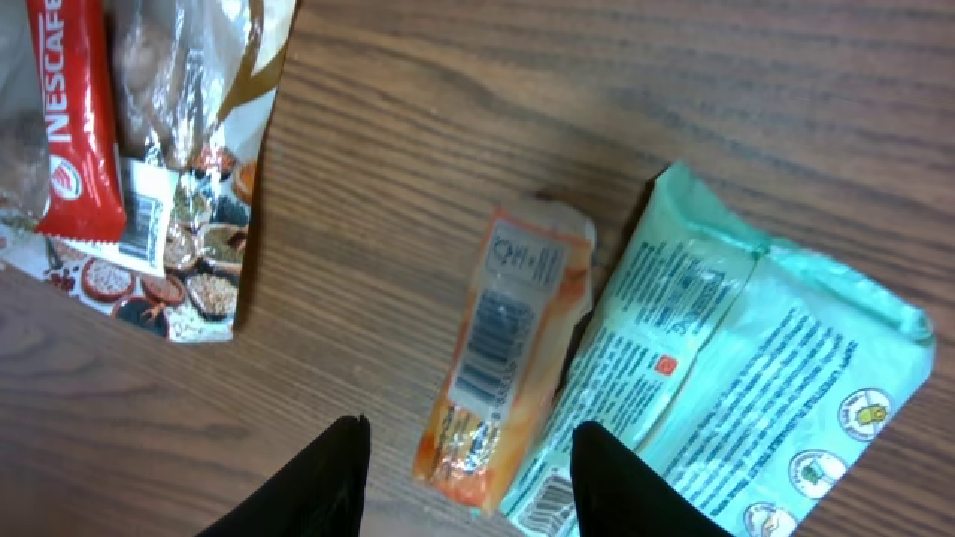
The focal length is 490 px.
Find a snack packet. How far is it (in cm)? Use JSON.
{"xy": [528, 293], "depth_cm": 10.7}
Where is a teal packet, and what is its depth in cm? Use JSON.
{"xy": [751, 364], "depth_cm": 12.3}
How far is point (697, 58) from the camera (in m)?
0.138
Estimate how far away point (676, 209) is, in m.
0.129
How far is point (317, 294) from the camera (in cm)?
18.3
